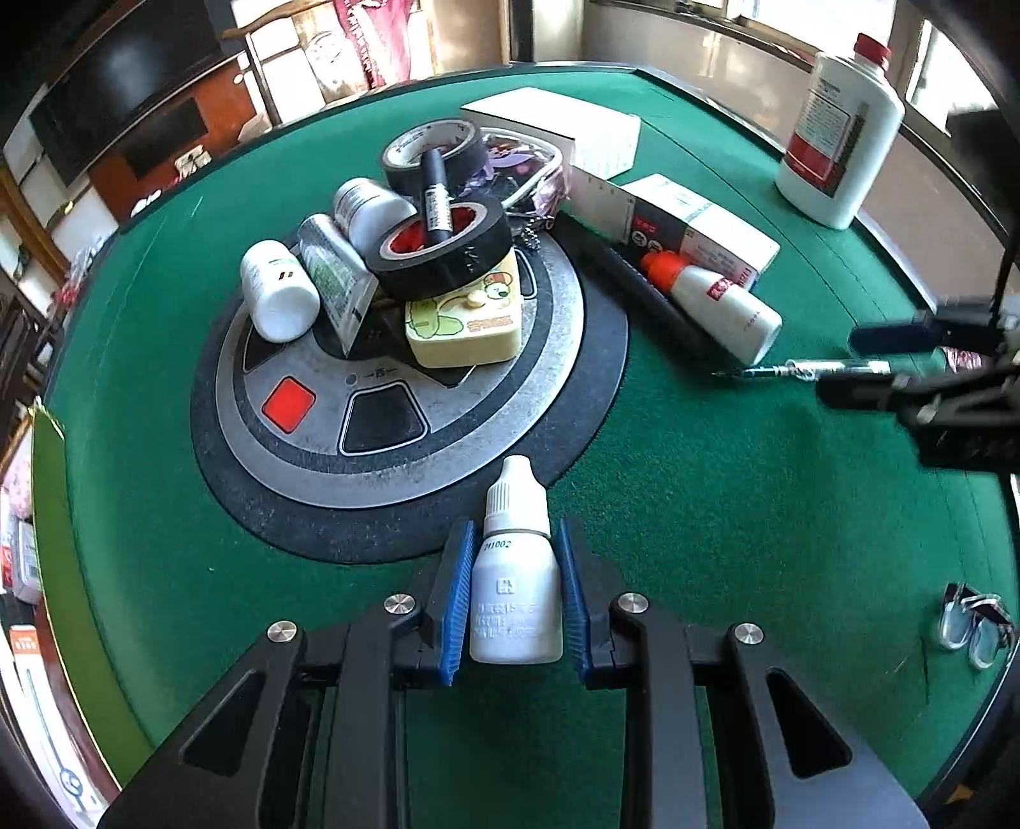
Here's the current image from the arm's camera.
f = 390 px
If the aim is to nudge the orange-capped bottle at (x=721, y=307) so it ends up nearer the small white dropper bottle at (x=517, y=594), should the gripper contact the orange-capped bottle at (x=721, y=307) on its left or right side from the camera's perspective?
right
Which would survive longer if the image were gradually cropped from the left: the orange-capped bottle at (x=721, y=307) or the small white dropper bottle at (x=517, y=594)?
the orange-capped bottle
